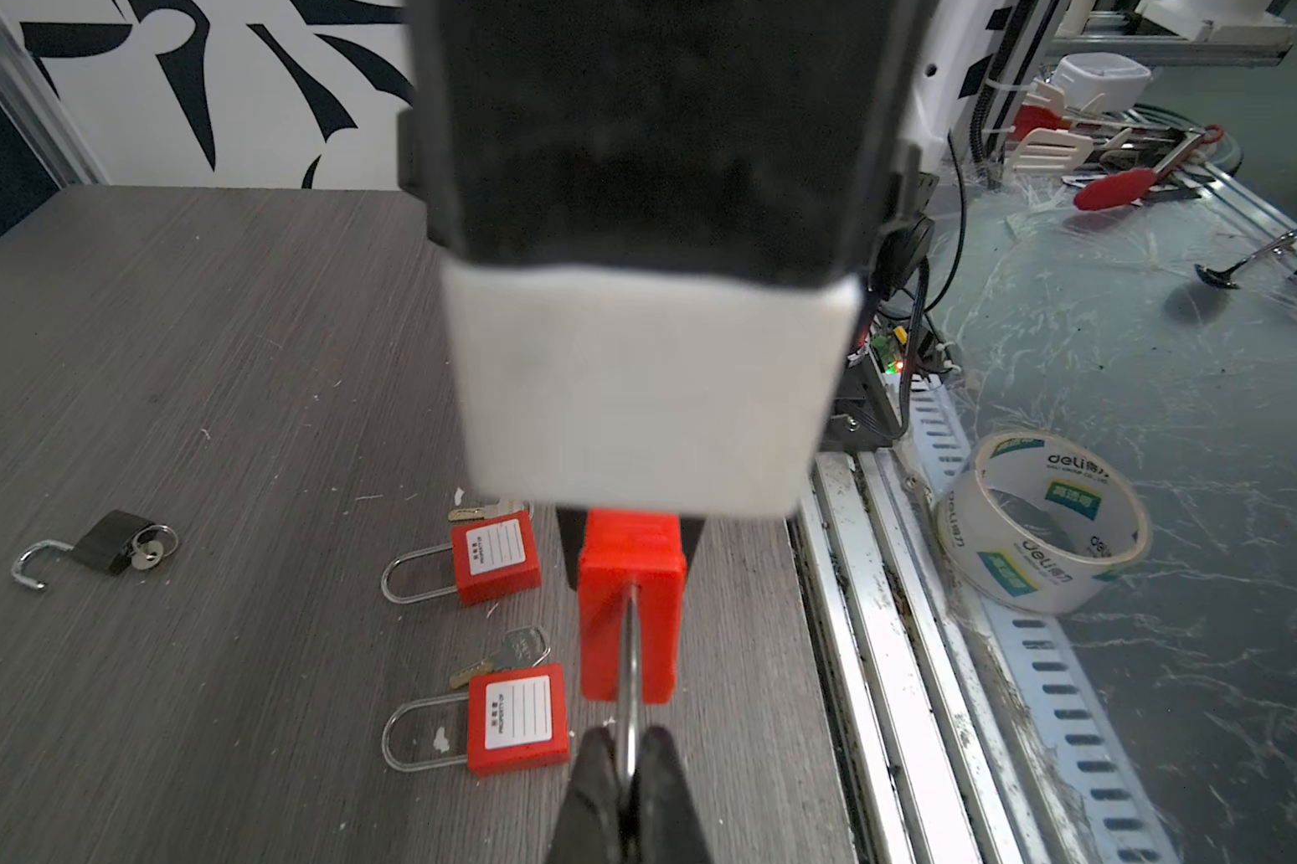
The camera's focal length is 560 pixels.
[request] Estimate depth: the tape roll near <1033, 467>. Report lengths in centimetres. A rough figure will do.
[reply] ~34 centimetres
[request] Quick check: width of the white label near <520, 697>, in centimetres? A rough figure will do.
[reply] ~3 centimetres
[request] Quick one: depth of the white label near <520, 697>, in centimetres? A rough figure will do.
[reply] ~27 centimetres
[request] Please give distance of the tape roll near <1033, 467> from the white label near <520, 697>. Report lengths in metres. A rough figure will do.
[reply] ~0.32 metres
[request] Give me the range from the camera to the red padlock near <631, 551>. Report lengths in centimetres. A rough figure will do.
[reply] ~11 centimetres
